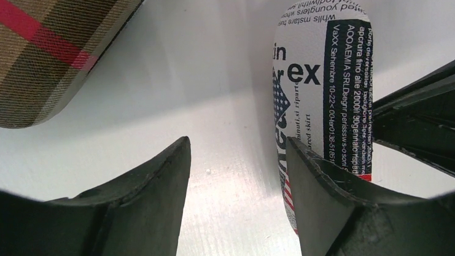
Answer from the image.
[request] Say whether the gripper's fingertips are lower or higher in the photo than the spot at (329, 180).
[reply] higher
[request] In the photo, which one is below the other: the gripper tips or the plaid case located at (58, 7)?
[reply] the gripper tips
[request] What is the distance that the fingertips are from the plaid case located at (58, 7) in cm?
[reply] approx. 10.7 centimeters
